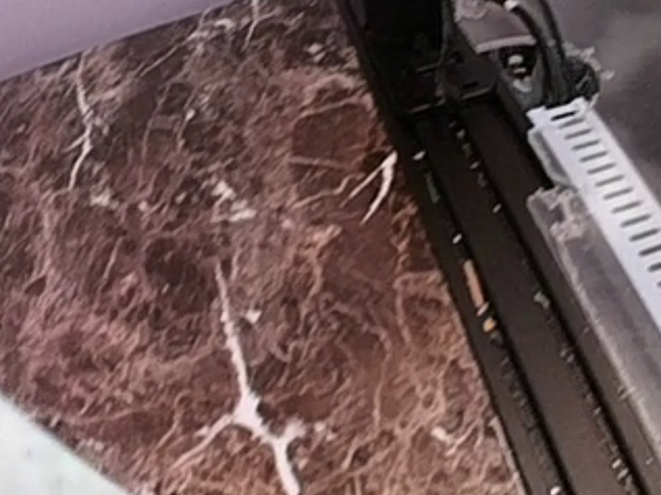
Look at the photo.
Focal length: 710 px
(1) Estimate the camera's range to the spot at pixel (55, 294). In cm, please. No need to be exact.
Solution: about 42 cm
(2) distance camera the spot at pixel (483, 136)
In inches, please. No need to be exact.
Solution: about 17 in
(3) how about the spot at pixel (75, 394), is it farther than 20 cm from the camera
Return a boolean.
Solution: true
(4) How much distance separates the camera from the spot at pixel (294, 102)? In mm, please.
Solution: about 497 mm
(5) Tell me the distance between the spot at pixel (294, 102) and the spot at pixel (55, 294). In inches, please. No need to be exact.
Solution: about 8 in
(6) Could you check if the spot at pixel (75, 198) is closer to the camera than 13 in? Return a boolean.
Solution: false
